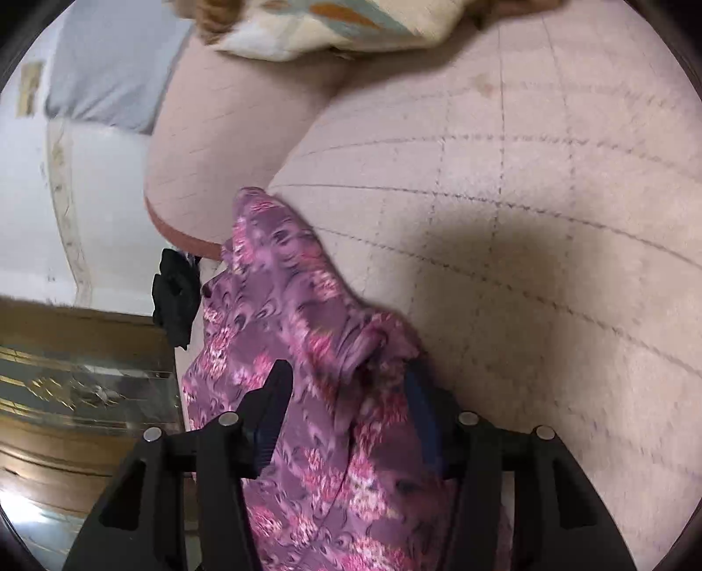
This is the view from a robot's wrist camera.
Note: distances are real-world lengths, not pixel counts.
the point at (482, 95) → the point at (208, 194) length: 422 mm
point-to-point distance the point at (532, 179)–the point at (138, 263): 1271 mm
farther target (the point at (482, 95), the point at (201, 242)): the point at (201, 242)
